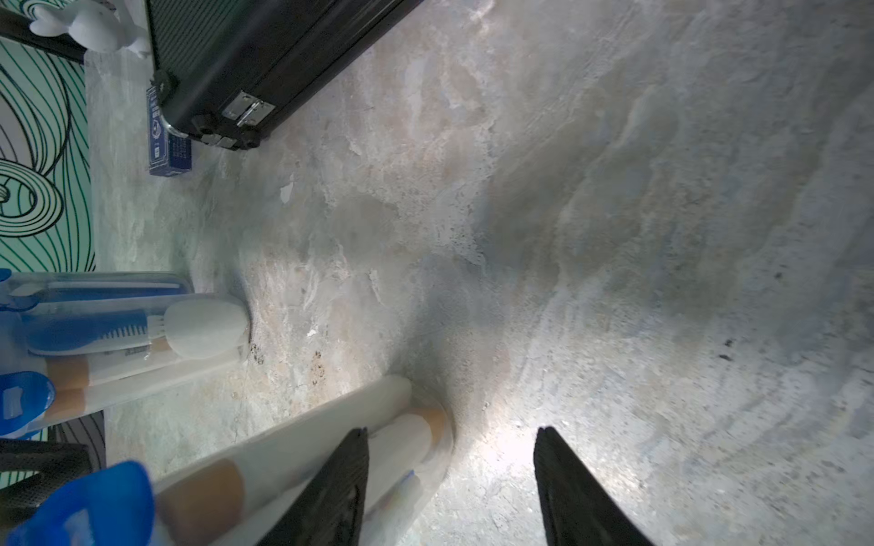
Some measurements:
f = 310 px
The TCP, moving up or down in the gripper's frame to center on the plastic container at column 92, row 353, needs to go 0.05 meters down.
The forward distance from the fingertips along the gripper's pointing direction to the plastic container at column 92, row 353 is 0.09 meters.
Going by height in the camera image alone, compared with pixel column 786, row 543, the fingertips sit higher.
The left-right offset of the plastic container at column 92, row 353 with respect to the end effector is 0.24 meters left.
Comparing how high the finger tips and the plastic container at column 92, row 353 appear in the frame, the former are lower.
